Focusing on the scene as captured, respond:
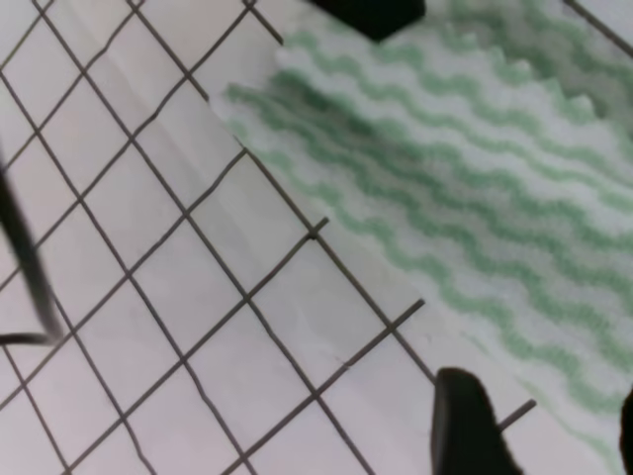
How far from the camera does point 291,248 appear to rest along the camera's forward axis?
9.54 inches

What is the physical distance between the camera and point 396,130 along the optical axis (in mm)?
218

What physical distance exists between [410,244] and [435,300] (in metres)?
0.021

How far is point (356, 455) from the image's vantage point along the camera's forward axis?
0.225m

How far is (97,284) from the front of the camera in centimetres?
28.1

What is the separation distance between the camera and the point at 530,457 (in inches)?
7.91

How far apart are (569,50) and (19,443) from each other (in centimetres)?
29.0

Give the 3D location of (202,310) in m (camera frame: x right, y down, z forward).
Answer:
(-0.044, 0.024, 0.257)

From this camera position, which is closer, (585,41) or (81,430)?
(585,41)

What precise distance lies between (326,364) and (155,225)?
10.1cm

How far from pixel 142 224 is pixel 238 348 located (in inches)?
2.92

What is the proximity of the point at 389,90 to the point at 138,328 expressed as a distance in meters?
0.149

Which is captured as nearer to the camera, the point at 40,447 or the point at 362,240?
the point at 362,240

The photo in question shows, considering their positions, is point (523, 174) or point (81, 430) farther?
point (81, 430)

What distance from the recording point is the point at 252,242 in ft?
0.818

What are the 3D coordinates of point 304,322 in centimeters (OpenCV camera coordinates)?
(-0.1, 2.7, 23.8)

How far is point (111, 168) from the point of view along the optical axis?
28.3cm

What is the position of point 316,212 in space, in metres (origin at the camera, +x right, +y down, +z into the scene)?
(0.004, -0.017, 0.239)

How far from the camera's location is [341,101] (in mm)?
228

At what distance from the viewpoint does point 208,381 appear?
9.98 inches

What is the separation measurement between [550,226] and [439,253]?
0.117 ft
